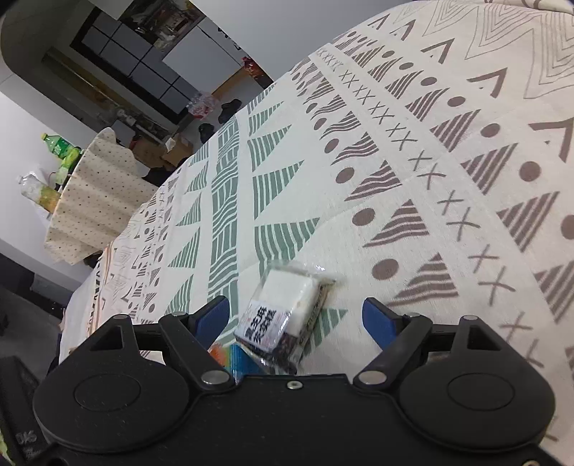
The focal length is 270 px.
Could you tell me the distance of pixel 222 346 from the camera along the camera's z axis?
220 mm

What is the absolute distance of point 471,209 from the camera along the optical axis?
142 mm

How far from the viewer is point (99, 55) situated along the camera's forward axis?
1.945m

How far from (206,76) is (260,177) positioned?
2505 mm

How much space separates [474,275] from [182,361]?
14.8cm

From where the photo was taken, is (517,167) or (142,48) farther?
(142,48)

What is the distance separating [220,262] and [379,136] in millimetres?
210

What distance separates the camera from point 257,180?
316 mm

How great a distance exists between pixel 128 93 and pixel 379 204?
3.498m

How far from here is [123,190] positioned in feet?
2.716

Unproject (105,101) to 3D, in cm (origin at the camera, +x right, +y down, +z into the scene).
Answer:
(-227.6, -161.3, 231.3)

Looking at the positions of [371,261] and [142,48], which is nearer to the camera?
[371,261]

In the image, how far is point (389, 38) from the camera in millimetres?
270

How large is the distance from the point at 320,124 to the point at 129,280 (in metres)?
0.494

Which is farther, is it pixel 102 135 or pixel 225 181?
pixel 102 135

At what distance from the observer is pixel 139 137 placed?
234.8 cm

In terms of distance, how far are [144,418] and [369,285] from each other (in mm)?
153

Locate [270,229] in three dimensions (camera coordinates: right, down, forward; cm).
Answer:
(-2.3, -0.6, 25.7)

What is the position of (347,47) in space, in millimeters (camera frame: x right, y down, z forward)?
(81, -287, 327)

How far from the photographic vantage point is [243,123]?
1.419ft

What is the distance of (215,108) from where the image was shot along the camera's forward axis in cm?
219.2

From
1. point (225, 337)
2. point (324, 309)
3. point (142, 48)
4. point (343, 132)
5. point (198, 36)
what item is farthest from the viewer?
point (142, 48)

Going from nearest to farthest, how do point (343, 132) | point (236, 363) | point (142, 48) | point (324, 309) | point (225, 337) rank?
point (236, 363) < point (324, 309) < point (225, 337) < point (343, 132) < point (142, 48)
